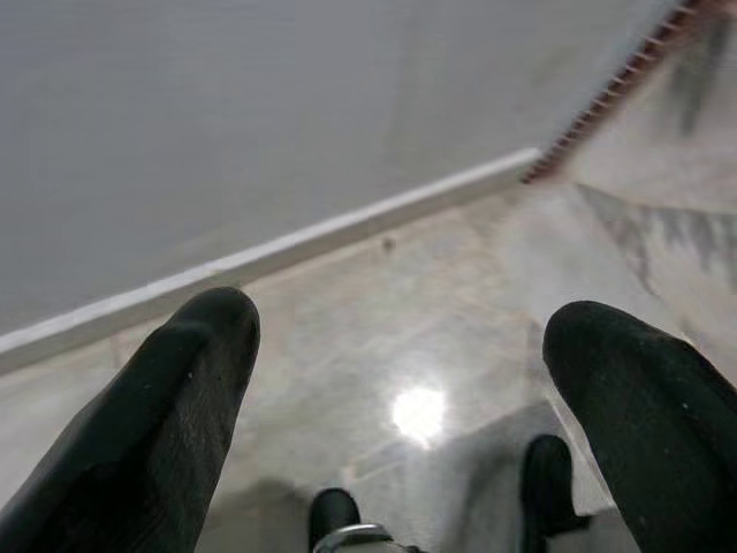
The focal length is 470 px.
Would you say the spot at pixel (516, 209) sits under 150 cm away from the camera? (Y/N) Y
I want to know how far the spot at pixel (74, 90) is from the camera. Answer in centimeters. 28.0 cm
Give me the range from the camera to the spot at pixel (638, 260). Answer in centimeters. 79.8 cm
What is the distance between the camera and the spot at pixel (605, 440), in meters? 0.082 m
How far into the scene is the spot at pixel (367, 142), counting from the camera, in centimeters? 48.2 cm
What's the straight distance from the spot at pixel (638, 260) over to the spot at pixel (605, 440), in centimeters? 82.9 cm
